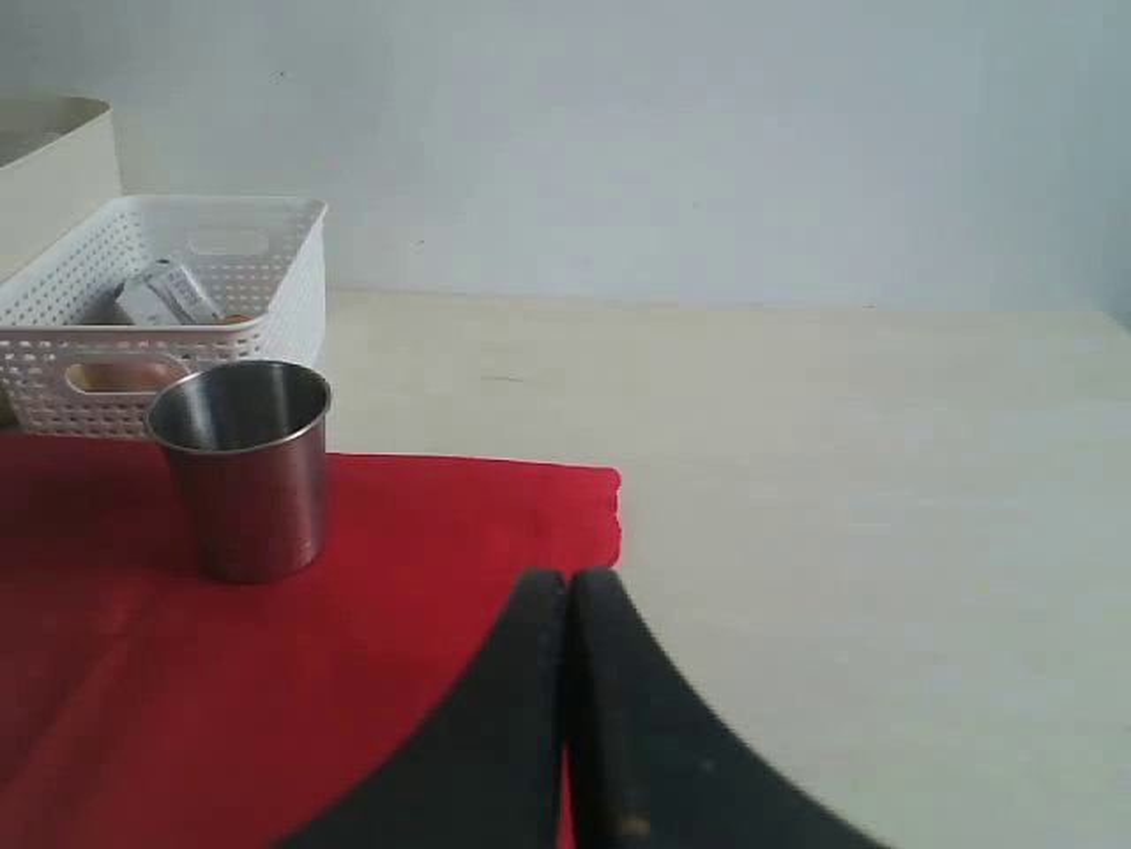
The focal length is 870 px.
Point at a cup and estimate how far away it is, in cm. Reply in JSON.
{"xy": [237, 428], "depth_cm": 41.6}
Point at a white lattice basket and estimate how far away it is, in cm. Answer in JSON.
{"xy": [253, 248], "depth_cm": 62.9}
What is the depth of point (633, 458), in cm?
50.4
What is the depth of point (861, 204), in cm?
64.4
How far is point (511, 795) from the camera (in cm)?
6.7
